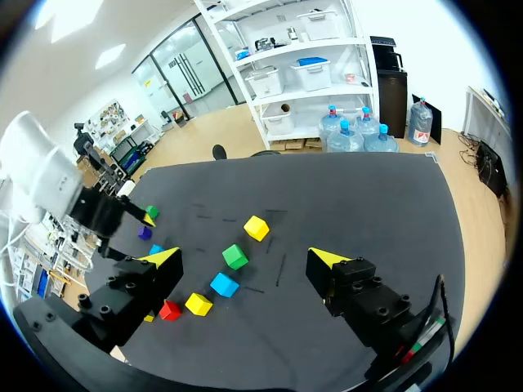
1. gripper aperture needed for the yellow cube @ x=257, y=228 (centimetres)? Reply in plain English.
A gripper closing on the yellow cube @ x=257, y=228 needs an opening of about 4.0cm.
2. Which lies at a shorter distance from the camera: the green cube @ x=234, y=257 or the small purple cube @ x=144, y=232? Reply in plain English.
When the green cube @ x=234, y=257 and the small purple cube @ x=144, y=232 are compared by distance to the camera, the closer is the green cube.
